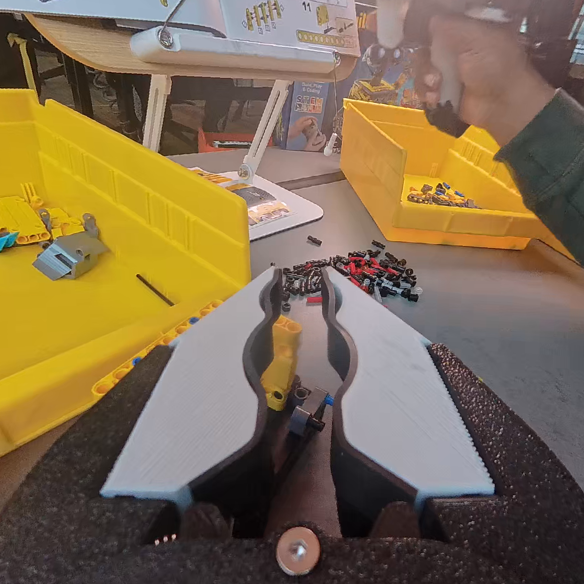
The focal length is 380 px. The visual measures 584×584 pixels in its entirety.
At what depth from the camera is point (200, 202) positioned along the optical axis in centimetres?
24.3

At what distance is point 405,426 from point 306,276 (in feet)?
0.927

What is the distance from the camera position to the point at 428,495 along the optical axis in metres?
0.061

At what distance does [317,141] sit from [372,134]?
244 millimetres

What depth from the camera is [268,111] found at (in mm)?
445

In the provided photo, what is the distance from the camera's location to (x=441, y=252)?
440mm

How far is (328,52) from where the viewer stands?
0.381 metres

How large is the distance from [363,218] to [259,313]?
0.410 meters

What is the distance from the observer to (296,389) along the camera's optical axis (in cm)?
19.9

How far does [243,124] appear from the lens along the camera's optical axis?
7.901 feet

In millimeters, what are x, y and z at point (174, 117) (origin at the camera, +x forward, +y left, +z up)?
(2698, 794, 1190)

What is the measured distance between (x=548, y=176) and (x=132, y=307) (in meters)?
0.379

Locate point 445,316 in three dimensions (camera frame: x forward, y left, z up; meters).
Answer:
(0.333, -0.138, -0.022)

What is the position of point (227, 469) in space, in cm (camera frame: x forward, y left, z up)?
(6.6, 1.1, -3.1)

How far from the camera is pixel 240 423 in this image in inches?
2.92

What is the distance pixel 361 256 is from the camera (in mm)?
396

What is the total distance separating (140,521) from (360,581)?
35 mm
